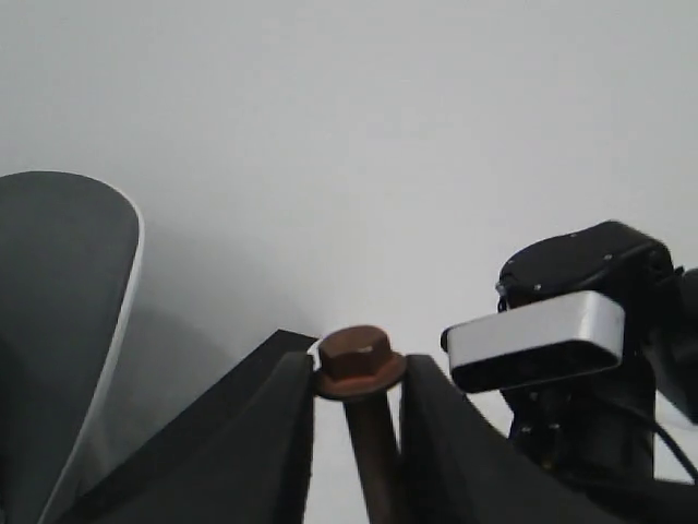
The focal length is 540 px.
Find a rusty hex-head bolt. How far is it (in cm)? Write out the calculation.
Position in the image: (362, 366)
Edge pixels: (321, 363), (405, 363)
Size in the image = 405 - 321 = 84 px
Real size: about 1.7 cm
Distance from the camera = focal length * real size / size in the image = 540 * 1.7 / 84 = 10.9 cm
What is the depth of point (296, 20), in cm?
64.2
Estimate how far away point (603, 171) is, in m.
0.583
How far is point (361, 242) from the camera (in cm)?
71.0
